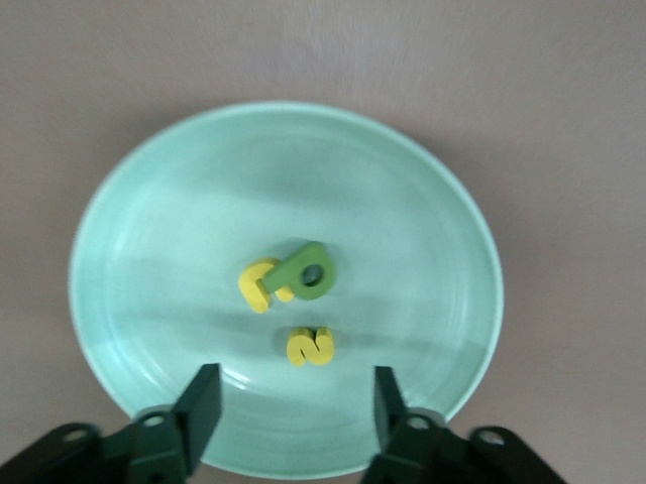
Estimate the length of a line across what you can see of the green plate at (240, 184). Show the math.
Actual size ≈ 19.4 cm
Edge pixels: (109, 176), (466, 400)
Apparent size = sqrt((466 - 109)^2 + (400 - 176)^2) = 421 px
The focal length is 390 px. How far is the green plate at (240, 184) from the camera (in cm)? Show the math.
Depth = focal length * actual size / apparent size = 390 * 19.4 / 421 = 18.0 cm
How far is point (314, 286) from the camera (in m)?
0.193
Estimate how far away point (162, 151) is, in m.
0.160
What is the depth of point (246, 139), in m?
0.170
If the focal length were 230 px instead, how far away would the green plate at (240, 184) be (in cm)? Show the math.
Depth = focal length * actual size / apparent size = 230 * 19.4 / 421 = 10.6 cm
